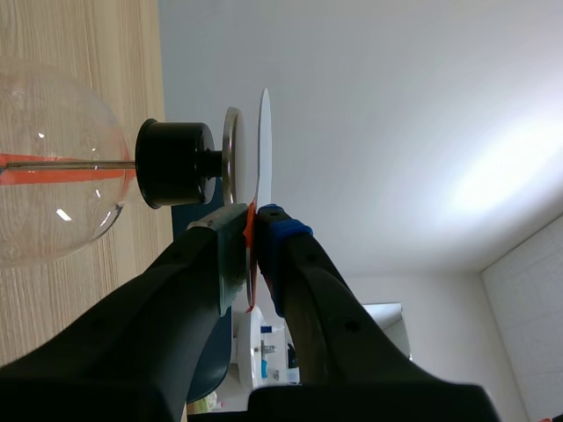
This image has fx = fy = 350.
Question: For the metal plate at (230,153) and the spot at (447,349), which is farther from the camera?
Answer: The spot at (447,349).

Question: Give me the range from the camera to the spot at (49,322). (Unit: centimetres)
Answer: About 24.9 centimetres.

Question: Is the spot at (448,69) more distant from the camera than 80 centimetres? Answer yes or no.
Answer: Yes.

